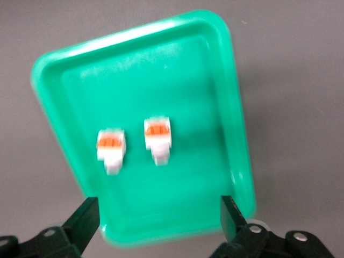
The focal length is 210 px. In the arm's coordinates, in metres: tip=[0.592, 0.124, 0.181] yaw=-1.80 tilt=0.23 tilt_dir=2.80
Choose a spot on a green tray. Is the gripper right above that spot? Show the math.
Green tray: at (203, 64)
Going straight down, the gripper lands at: (168, 143)
Error right in the picture ≈ 0.052 m
Error up in the picture ≈ 0.108 m
Picture right, in the arm's axes = (cos(yaw), sin(yaw)) = (cos(-1.80), sin(-1.80)) = (-0.227, -0.974)
Picture up, in the arm's axes = (-sin(yaw), cos(yaw)) = (0.974, -0.227)
Move = error right · picture right + error up · picture up = 0.052 · (-0.227, -0.974) + 0.108 · (0.974, -0.227) = (0.093, -0.075) m
Goal = tip + move = (0.592, 0.124) + (0.093, -0.075) = (0.685, 0.049) m
Distance to move = √(0.093² + (-0.075)²) = 0.119 m
Lined up (within 0.02 m)? 0.119 ≥ 0.02, so no
